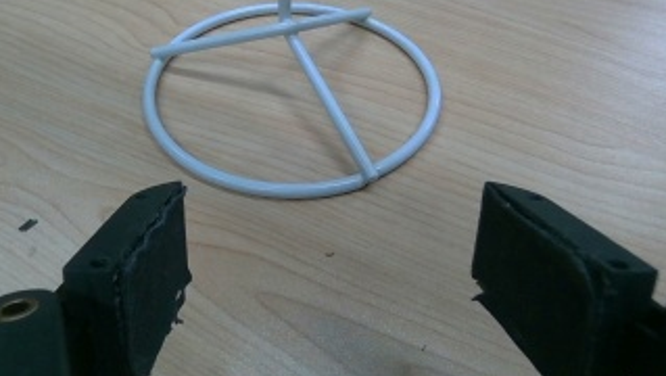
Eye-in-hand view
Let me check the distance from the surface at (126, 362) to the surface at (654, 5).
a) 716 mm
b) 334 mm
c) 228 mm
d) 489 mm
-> b
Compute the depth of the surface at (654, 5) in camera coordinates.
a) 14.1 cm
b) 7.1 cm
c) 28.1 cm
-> c
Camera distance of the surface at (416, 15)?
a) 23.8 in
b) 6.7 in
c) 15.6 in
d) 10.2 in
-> d
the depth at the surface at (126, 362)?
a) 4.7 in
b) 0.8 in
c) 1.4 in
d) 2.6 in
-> d
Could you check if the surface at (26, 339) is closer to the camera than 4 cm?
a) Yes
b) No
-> b
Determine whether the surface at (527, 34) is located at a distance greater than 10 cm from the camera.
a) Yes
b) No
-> a
